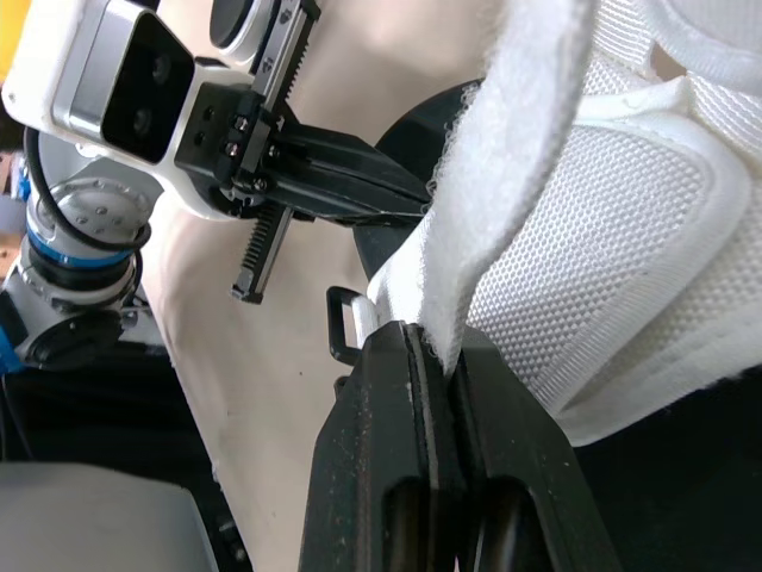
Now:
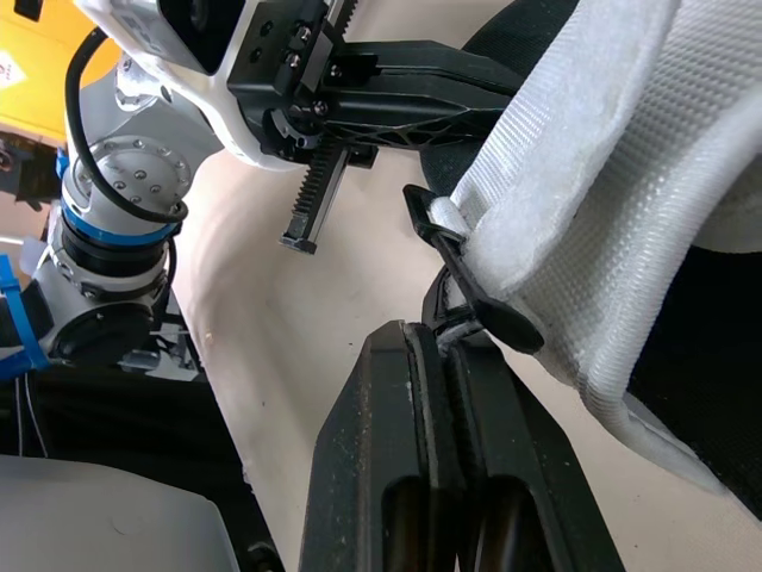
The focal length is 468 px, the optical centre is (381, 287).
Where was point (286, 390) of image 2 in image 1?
[248, 402]
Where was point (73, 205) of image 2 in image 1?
[38, 233]
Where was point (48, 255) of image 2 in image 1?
[16, 268]
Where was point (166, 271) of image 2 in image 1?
[133, 276]
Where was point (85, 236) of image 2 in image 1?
[52, 260]
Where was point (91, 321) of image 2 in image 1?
[64, 331]
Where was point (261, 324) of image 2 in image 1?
[225, 336]
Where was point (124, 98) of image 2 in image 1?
[75, 141]
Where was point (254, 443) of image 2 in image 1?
[222, 446]
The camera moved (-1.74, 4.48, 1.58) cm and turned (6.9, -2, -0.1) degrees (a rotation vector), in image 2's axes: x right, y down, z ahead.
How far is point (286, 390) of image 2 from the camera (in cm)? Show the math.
Same point in image 1: (248, 402)
Lens distortion: small
With the camera's turn undone = (248, 402) rotated by (-6.9, 2, 0.1) degrees = (261, 462)
Disparity in y = 462 − 390 = 72 px
Pixels from centre = 462 − 287 = 175 px
Depth = (focal length × move down − pixels from centre × move ahead) / disparity = (468 × 4.48 − 175 × 1.58) / 72 = (2096.64 − 276.5) / 72 = 1820.14 / 72 = 25.3 cm
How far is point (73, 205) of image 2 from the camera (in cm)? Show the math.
Same point in image 1: (38, 233)
Lens distortion: small
With the camera's turn undone = (38, 233) rotated by (-6.9, 2, 0.1) degrees = (65, 290)
Disparity in y = 290 − 205 = 85 px
Pixels from centre = 290 − 287 = 3 px
Depth = (focal length × move down − pixels from centre × move ahead) / disparity = (468 × 4.48 − 3 × 1.58) / 85 = (2096.64 − 4.74) / 85 = 2091.9 / 85 = 24.6 cm
